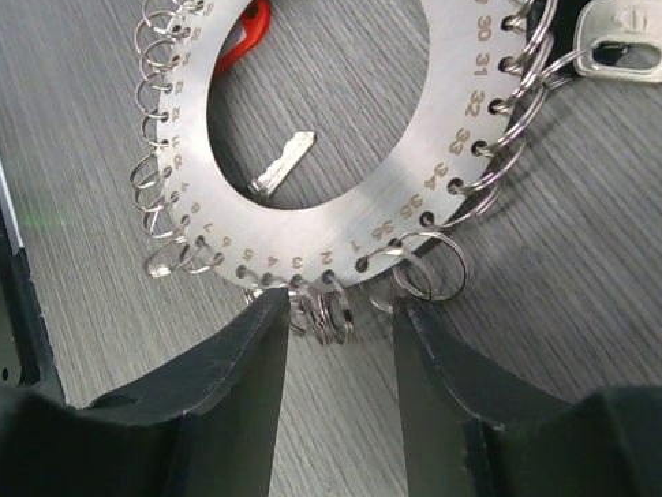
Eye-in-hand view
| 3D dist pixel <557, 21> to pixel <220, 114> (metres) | 0.123 |
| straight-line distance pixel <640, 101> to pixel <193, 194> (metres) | 0.142 |
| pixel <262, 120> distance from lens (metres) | 0.191 |
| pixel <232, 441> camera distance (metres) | 0.085 |
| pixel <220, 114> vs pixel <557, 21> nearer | pixel <557, 21> |
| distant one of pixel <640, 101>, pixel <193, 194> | pixel <193, 194> |
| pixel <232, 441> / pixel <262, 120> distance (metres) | 0.131 |
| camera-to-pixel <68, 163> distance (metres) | 0.265 |
